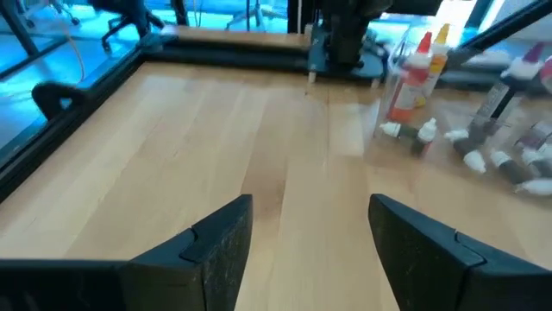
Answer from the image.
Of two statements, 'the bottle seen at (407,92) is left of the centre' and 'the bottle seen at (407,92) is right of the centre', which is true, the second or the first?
the second

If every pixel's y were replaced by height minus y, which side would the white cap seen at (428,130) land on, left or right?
right

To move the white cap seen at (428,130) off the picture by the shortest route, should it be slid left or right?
right

